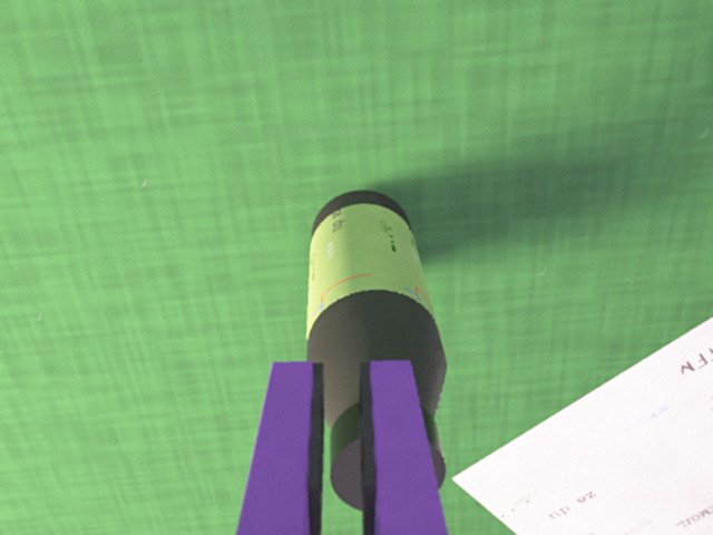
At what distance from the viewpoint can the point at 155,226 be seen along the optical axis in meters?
0.28

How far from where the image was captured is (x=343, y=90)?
251mm

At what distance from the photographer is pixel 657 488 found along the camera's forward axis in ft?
1.22

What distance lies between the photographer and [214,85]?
248 millimetres

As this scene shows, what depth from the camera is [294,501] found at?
0.10m

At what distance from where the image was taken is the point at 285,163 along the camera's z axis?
0.868 feet

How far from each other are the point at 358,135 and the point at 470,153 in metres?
0.05

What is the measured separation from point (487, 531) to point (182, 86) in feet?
1.00

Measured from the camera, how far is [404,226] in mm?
257

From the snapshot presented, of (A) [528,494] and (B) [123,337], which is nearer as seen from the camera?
(B) [123,337]

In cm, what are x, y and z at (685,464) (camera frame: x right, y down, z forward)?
(18.8, 11.2, 36.3)

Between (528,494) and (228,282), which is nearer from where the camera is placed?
(228,282)

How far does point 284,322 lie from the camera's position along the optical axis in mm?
304

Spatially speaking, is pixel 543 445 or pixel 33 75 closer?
pixel 33 75

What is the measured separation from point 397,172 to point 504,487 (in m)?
0.20

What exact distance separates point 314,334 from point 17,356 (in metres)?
0.19

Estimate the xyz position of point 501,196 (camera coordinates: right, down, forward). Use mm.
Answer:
(63, -31, 276)

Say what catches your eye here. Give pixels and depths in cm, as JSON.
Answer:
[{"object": "bottle", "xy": [369, 321], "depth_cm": 18.8}]
